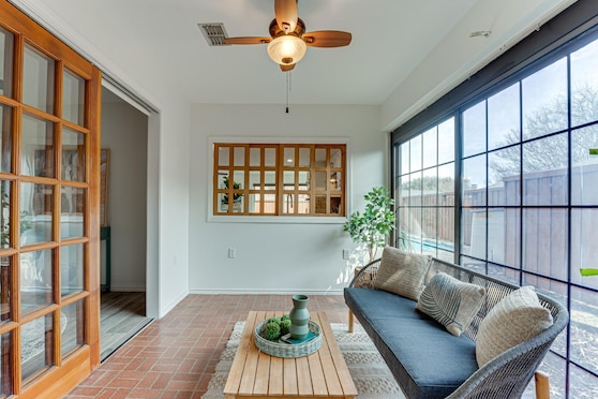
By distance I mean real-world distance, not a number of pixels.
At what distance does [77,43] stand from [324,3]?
1716 mm

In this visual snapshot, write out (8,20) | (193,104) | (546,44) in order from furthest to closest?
(193,104), (546,44), (8,20)

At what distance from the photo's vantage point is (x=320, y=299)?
3730 millimetres

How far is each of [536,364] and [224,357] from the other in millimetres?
1973

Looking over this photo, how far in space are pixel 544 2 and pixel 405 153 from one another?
227 cm

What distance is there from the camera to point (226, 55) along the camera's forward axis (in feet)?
8.89

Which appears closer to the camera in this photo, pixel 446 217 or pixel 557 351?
pixel 557 351

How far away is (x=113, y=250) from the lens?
3867 mm

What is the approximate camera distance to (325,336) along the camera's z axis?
1833 mm

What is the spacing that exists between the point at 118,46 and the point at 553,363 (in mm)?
3731

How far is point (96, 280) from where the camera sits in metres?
2.06

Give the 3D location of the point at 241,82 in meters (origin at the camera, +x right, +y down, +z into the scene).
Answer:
(-0.68, -1.38, 3.30)

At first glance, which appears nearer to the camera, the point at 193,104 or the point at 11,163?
the point at 11,163

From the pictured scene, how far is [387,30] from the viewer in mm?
2383

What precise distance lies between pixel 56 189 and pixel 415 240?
11.4 ft

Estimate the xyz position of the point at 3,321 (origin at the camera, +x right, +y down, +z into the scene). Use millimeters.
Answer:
(-1546, 638, 1371)

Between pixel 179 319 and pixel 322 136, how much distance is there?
9.66 ft

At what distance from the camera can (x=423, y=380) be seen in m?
1.30

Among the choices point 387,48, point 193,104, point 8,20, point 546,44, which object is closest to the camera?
point 8,20

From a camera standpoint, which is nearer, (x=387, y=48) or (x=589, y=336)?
(x=589, y=336)

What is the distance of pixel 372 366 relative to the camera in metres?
2.16

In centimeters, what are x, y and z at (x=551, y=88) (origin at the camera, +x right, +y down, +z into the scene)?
(147, -65, 174)

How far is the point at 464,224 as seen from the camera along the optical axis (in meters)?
2.53
